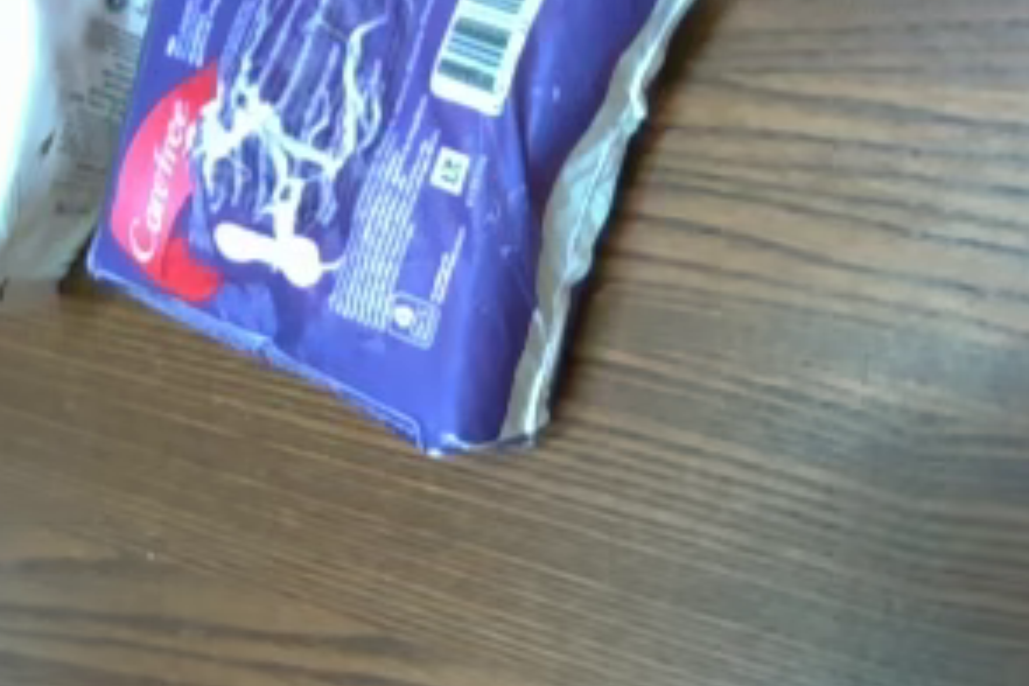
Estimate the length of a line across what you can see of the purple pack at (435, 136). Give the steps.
Real span ≈ 12.3 cm
Endpoints: (147, 32), (611, 200)
Span in pixels = sqrt((611 - 147)^2 + (200 - 32)^2) = 493 px
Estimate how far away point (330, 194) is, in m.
0.259
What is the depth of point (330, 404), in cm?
33.8
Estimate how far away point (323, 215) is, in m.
0.260
